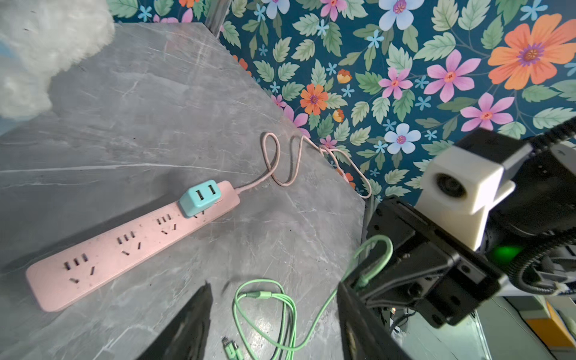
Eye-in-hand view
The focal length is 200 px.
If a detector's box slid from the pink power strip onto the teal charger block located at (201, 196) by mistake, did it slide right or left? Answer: Right.
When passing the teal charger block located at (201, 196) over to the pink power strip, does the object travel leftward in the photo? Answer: Yes.
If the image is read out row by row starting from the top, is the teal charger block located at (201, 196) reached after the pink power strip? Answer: No.
